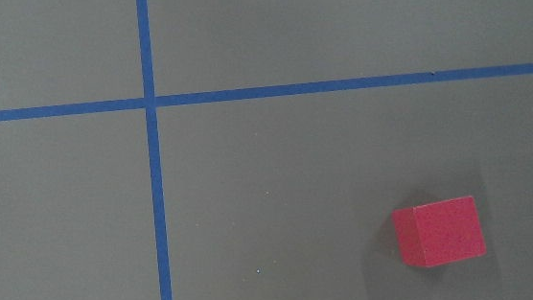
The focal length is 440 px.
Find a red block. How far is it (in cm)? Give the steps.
Position in the image: (438, 233)
Edge pixels: (432, 203), (446, 263)
Span in pixels = √((446 − 432)² + (263 − 203)²) = 62 px
True span ≈ 4.9 cm
Distance = focal length × true span ÷ span in pixels = 440 × 4.9 ÷ 62 = 34.8 cm
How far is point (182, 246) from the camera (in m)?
0.41
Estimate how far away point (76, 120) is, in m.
0.41
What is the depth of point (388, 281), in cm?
40.5
